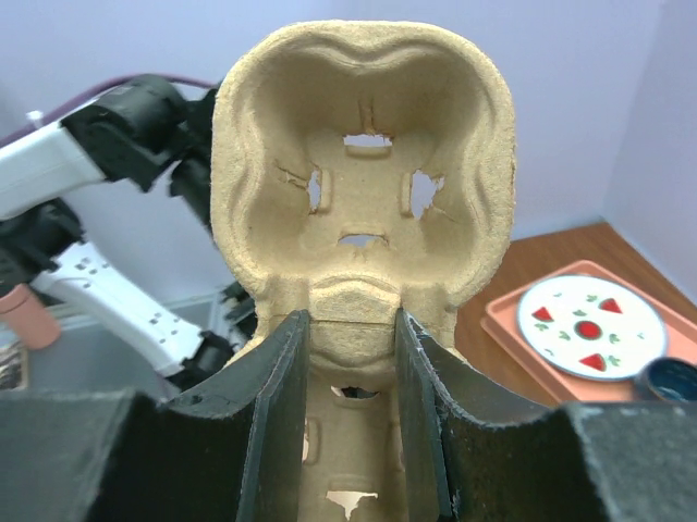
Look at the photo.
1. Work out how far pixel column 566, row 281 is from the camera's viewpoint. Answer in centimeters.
roughly 72.8 centimeters
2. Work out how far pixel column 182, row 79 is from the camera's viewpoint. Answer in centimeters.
roughly 60.0 centimeters
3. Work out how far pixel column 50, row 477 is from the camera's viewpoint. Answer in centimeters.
roughly 3.0 centimeters
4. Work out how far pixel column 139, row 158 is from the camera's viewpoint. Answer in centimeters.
roughly 32.0 centimeters
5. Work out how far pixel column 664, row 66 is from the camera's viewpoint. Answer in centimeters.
roughly 67.8 centimeters
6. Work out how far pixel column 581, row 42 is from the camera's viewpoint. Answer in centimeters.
roughly 67.5 centimeters
